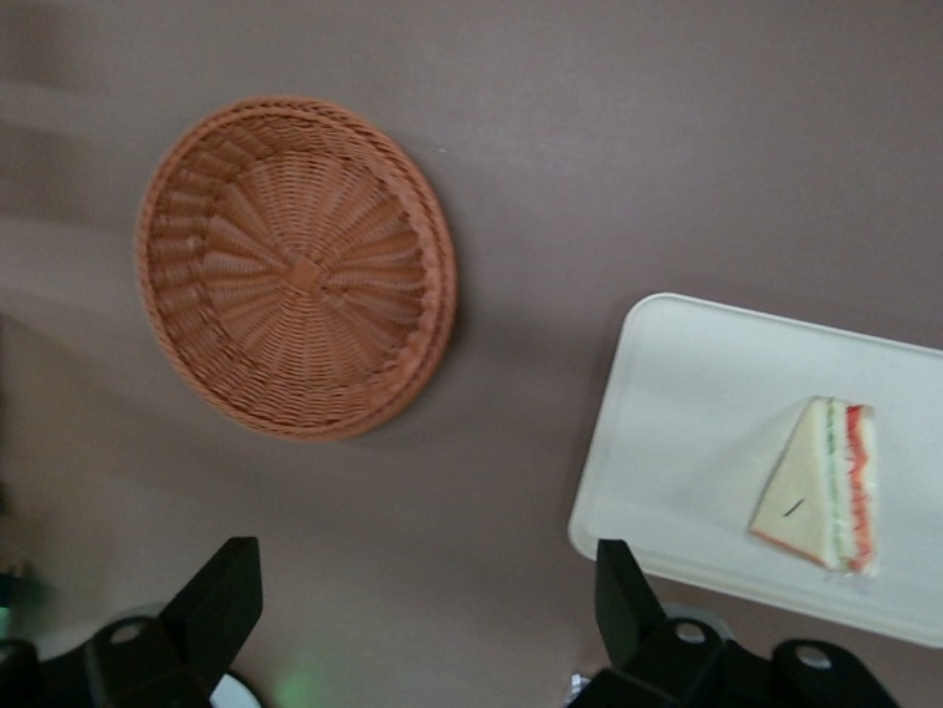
[request] what's the forward distance to the tray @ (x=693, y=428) from the fingertips along the gripper's pointing direction
Give it in centimetres. Number only.
[reply] 34.5
[request] The tray right of the gripper? Yes or no?
[reply] Yes.
